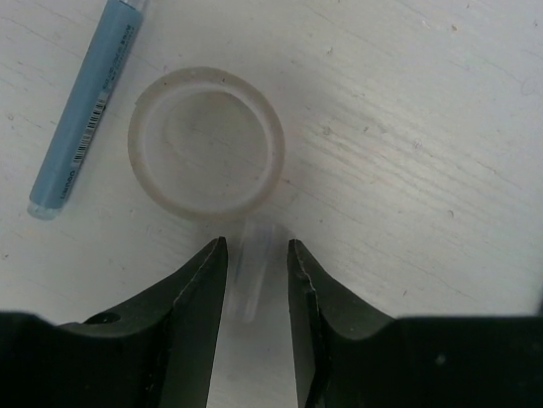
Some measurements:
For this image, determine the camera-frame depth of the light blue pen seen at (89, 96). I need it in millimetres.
About 130 millimetres

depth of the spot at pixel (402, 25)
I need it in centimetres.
About 13.3 centimetres

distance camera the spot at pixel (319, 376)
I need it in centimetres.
About 6.2 centimetres

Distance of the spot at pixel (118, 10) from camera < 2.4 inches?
No

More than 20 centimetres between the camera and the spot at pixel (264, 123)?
No

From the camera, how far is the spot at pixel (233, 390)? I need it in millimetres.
About 165 millimetres

